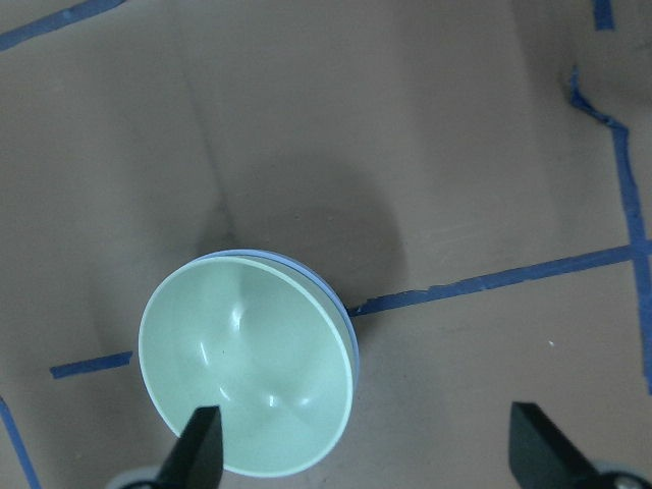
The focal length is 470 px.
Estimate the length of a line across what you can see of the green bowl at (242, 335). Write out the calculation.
Physical size ≈ 13.2 cm
Edge pixels: (141, 366), (355, 366)
Size in the image = 355 - 141 = 214 px
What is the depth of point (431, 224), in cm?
30.8
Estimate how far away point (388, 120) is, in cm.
29.9
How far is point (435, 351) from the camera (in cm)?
32.6
